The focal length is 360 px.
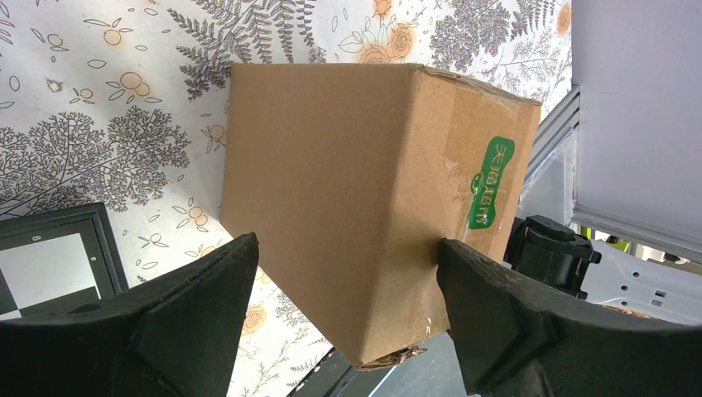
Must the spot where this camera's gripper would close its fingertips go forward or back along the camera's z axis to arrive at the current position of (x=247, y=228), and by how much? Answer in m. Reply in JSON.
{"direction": "forward", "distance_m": 0.075}

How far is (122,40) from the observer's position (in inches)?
8.08

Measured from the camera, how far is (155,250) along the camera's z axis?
0.252 meters

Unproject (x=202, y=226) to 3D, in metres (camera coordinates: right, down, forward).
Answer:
(-0.114, 0.018, 0.268)

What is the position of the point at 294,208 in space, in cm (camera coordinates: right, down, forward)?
(-2.8, 0.3, 17.1)

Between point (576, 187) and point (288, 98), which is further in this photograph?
point (576, 187)

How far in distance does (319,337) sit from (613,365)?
363mm

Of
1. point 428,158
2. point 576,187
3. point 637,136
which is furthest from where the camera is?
point 576,187

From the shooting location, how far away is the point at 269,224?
0.195 meters

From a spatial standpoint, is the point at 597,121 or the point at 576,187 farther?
the point at 576,187

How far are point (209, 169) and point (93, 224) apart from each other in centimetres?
8.0

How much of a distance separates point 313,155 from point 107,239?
0.148 m

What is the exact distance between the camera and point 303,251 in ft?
0.539

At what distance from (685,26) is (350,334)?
605mm

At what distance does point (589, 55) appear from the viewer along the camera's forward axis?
1.819ft

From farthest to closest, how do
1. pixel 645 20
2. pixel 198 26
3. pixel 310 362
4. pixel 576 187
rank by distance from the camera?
1. pixel 576 187
2. pixel 645 20
3. pixel 310 362
4. pixel 198 26

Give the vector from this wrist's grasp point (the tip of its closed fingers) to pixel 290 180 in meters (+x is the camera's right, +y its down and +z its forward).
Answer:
(-0.029, -0.029, 0.026)

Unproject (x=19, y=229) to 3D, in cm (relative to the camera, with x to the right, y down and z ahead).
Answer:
(-17.6, 1.4, 18.6)

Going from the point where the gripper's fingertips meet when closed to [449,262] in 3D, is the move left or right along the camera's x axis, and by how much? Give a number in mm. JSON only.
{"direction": "right", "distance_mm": 38}

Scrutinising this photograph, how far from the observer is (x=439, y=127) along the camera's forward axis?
0.125 m

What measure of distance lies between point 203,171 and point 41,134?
0.090 meters

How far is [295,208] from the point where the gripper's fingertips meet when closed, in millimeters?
37

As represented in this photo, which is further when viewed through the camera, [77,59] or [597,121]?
[597,121]

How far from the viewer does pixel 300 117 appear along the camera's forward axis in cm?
16.6

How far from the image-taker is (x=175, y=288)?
0.287ft

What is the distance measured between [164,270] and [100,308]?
0.678 ft

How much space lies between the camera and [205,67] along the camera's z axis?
0.779 ft
